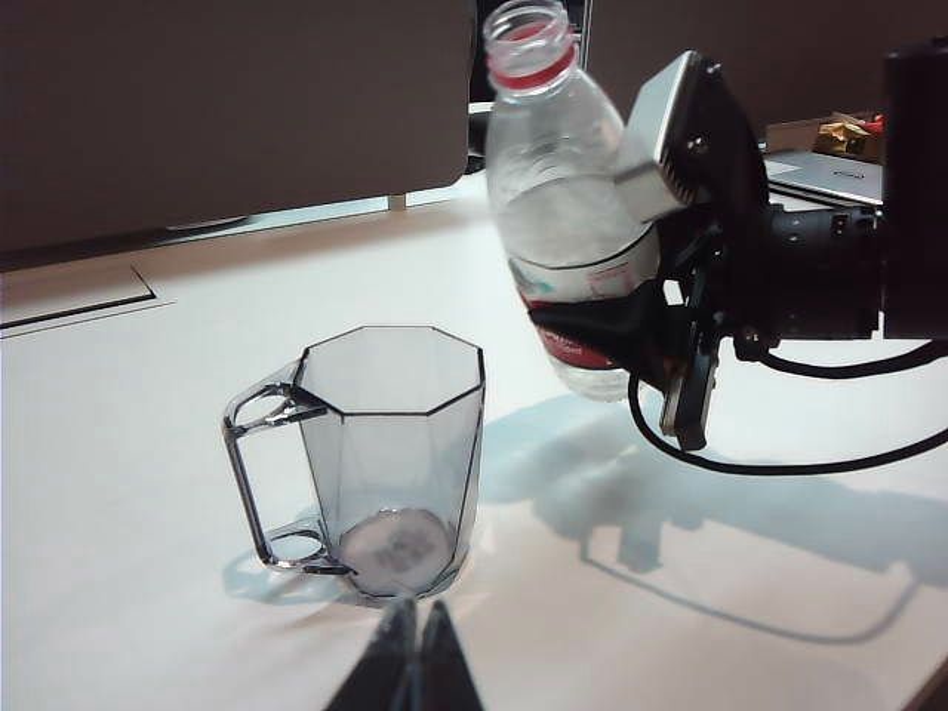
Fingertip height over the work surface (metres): 0.162
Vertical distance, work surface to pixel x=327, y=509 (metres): 0.050
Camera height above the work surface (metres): 0.241
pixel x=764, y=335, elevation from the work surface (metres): 0.111
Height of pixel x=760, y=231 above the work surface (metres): 0.156
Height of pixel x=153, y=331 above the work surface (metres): 0.000
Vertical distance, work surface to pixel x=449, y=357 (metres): 0.095
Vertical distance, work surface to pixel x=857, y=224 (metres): 0.162
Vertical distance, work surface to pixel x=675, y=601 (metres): 0.000
